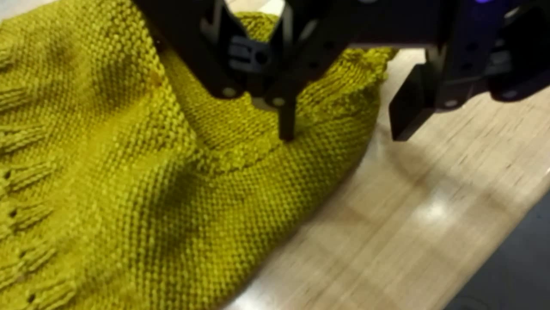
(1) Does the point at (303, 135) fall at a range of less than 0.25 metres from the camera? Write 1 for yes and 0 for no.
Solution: 1
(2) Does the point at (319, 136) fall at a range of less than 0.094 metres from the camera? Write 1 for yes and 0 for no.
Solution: 0
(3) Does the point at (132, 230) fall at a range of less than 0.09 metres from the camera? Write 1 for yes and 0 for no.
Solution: 0
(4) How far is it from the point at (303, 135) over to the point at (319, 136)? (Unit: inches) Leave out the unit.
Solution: 0.3
